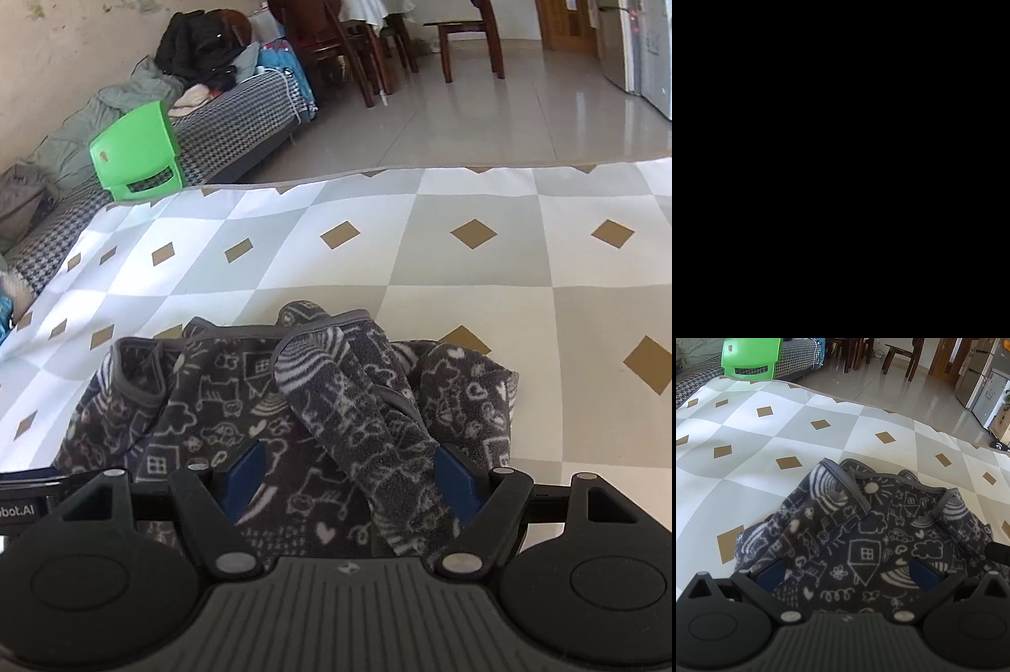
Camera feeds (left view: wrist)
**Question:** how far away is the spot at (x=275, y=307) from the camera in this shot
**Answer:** 409 mm

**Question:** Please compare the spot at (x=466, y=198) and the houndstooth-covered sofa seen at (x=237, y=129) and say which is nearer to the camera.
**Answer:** The spot at (x=466, y=198)

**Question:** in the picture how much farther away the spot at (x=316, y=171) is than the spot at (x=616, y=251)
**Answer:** 1077 mm

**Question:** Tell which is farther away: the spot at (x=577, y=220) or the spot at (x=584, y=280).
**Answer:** The spot at (x=577, y=220)

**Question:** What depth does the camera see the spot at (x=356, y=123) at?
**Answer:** 1707 mm

